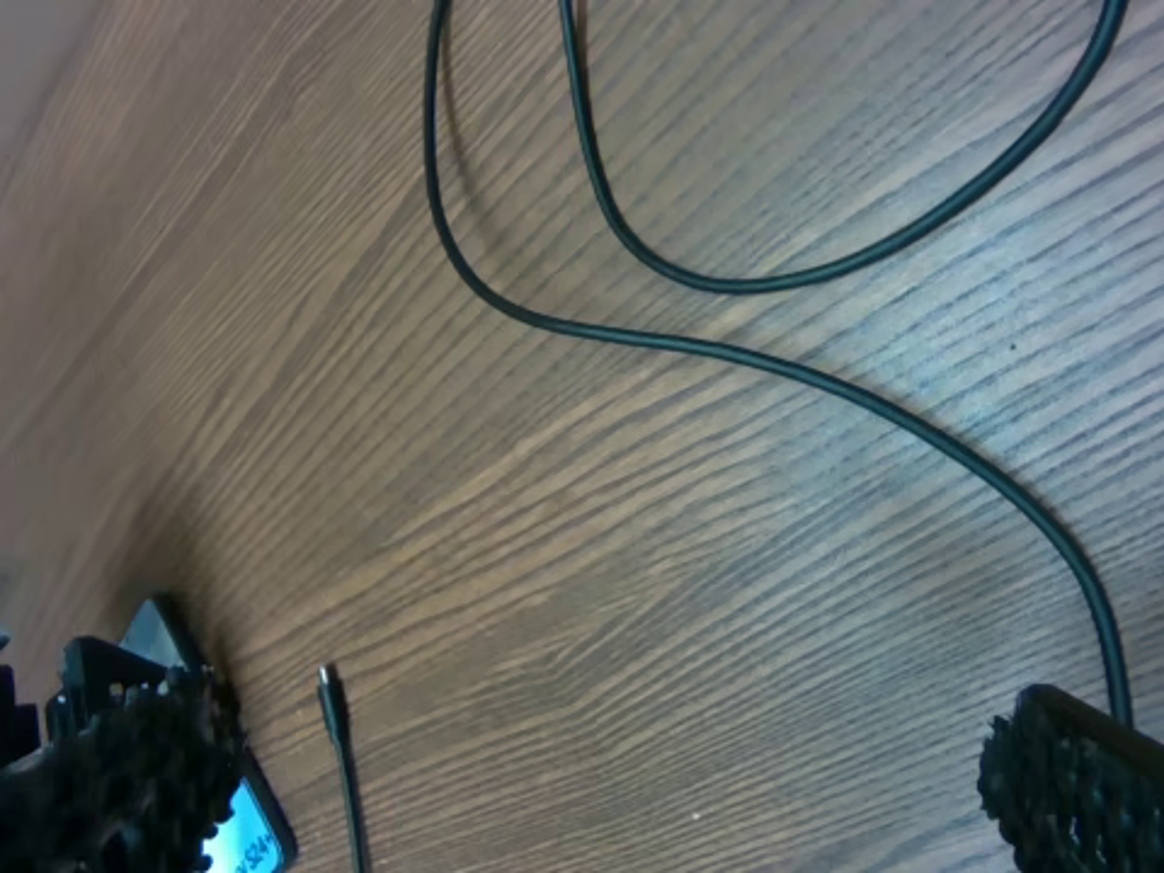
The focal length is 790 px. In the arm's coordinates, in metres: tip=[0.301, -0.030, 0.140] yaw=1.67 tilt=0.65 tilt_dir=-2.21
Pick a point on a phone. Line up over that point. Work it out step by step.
Phone: at (255, 835)
Where the gripper would land: (886, 550)
Gap right in the picture: about -0.282 m
Gap up in the picture: about -0.156 m
Picture right, in the arm's axes = (cos(yaw), sin(yaw)) = (cos(1.67), sin(1.67)) = (-0.099, 0.995)
Picture up, in the arm's axes = (-sin(yaw), cos(yaw)) = (-0.995, -0.099)
Move = gap right * picture right + gap up * picture up = -0.282 * (-0.099, 0.995) + (-0.156) * (-0.995, -0.099) = (0.183, -0.265) m
Target = tip + move = (0.301, -0.030) + (0.183, -0.265) = (0.484, -0.295) m
Length of the move = sqrt(0.183^2 + (-0.265)^2) = 0.322 m
Lined up before the move (within 0.02 m)? 0.322 >= 0.02, so no
